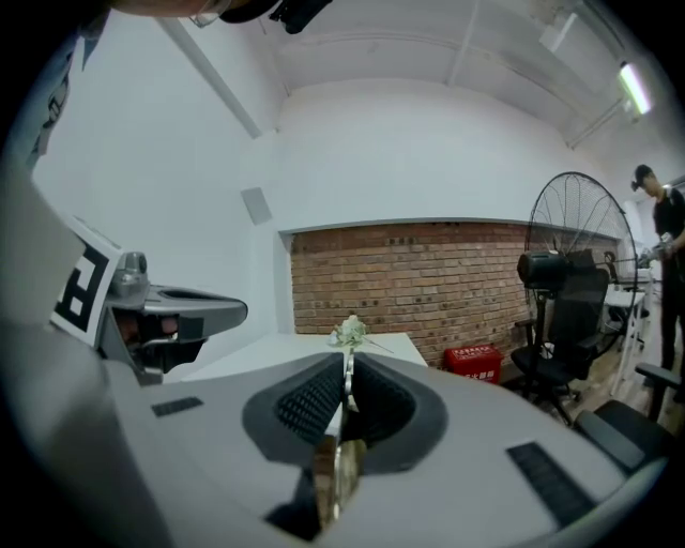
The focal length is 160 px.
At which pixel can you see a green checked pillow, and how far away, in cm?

not in frame

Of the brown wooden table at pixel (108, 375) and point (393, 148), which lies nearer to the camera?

can't see any brown wooden table

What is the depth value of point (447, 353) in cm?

91.6 centimetres

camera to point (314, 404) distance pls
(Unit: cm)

6.9 centimetres

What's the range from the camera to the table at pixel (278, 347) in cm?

70.5 centimetres

